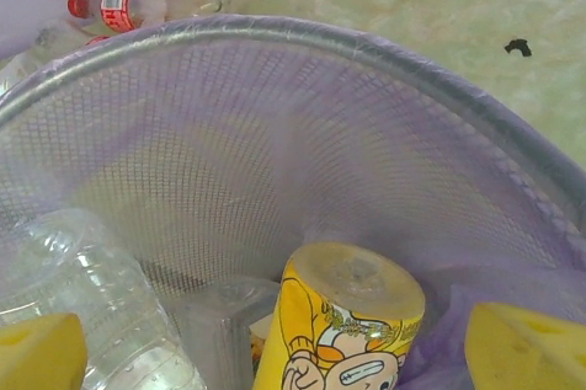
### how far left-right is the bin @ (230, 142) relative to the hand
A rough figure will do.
left 18 millimeters

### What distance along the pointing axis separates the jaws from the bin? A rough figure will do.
128 millimeters

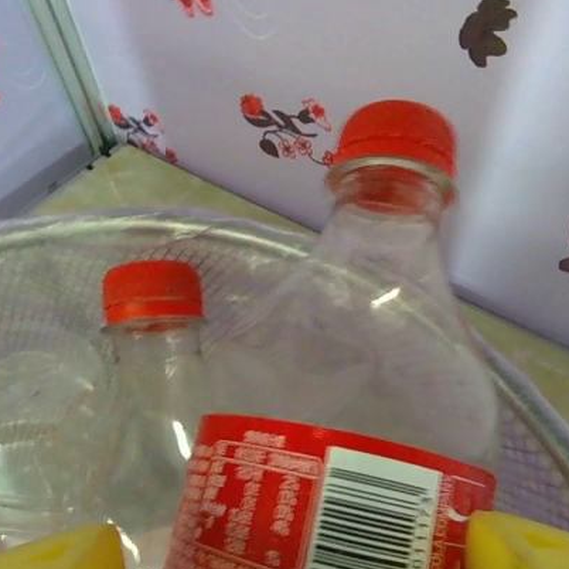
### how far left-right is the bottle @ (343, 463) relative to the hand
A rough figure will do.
right 8 millimeters

